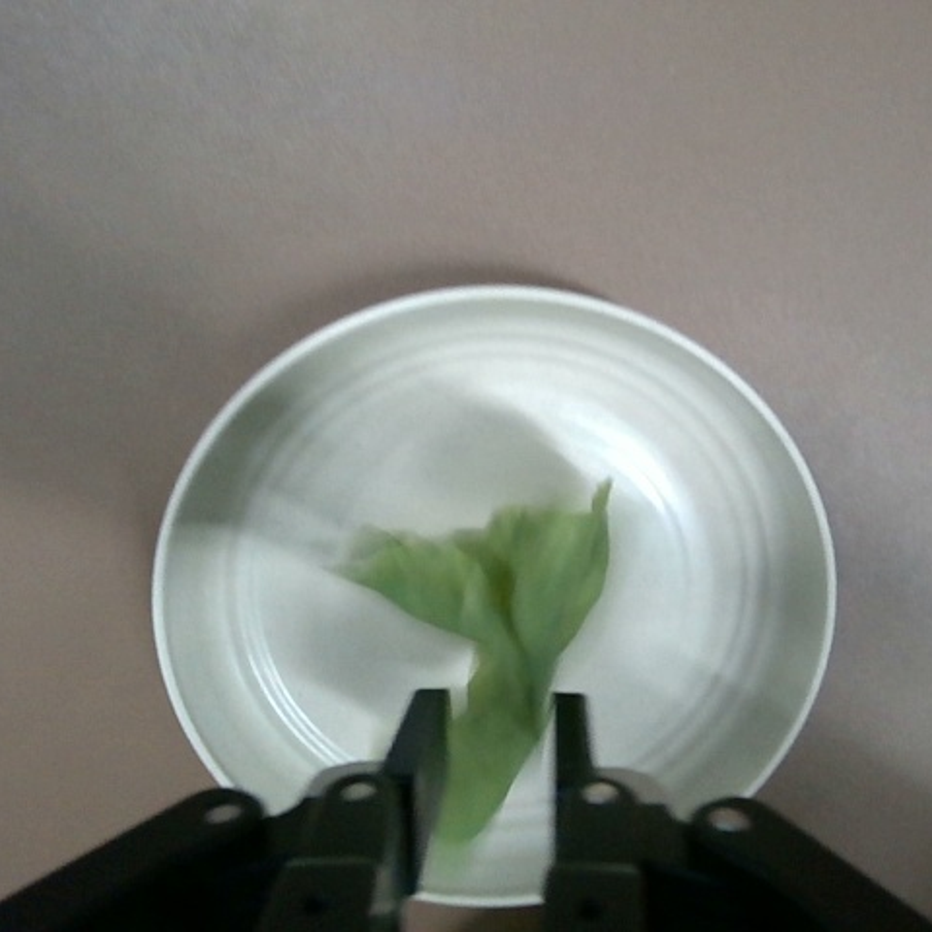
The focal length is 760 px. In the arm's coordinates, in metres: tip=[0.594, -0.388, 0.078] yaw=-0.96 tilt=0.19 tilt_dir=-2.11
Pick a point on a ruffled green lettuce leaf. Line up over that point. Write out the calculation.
Ruffled green lettuce leaf: at (499, 602)
Spot straight below the gripper: (496, 679)
Error right in the image ≈ 0.001 m
Error up in the image ≈ 0.017 m
Image right, in the arm's axes = (cos(yaw), sin(yaw)) = (cos(-0.96), sin(-0.96)) = (0.574, -0.819)
Image up, in the arm's axes = (-sin(yaw), cos(yaw)) = (0.819, 0.574)
Move = error right × image right + error up × image up = 0.001 × (0.574, -0.819) + 0.017 × (0.819, 0.574) = (0.014, 0.009) m
Goal = tip + move = (0.594, -0.388) + (0.014, 0.009) = (0.608, -0.379) m
Length of the move = √(0.014² + 0.009²) = 0.017 m
Lined up to begin with (within 0.02 m)? 0.017 < 0.02, so yes
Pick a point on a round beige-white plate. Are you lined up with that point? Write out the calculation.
Round beige-white plate: at (734, 488)
Spot straight below the gripper: (496, 679)
Error right in the image ≈ 0.072 m
Error up in the image ≈ 0.041 m
Image right, in the arm's axes = (cos(yaw), sin(yaw)) = (cos(-0.96), sin(-0.96)) = (0.574, -0.819)
Image up, in the arm's axes = (-sin(yaw), cos(yaw)) = (0.819, 0.574)
Move = error right × image right + error up × image up = 0.072 × (0.574, -0.819) + 0.041 × (0.819, 0.574) = (0.075, -0.035) m
Goal = tip + move = (0.594, -0.388) + (0.075, -0.035) = (0.669, -0.423) m
Length of the move = √(0.075² + (-0.035)²) = 0.083 m
Lined up (within 0.02 m)? 0.083 ≥ 0.02, so no
